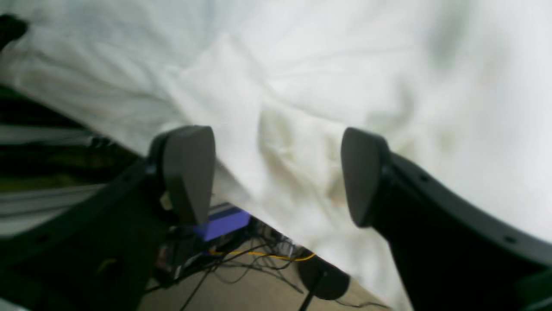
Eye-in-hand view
What is the distance between the camera and the blue box near column 222, row 222?
0.378 metres
Does pixel column 79, row 77 or pixel column 324, row 97 sit farther from the camera?
Pixel column 79, row 77
Can you tell how far pixel column 177, row 116 is from the camera?
0.303 metres
For pixel column 231, row 219 and pixel column 331, row 80, whose distance to the camera is larger?
Pixel column 231, row 219
distance camera pixel column 352, row 97
0.234 metres
What distance separates pixel column 236, row 84 from the camera?
0.256 metres
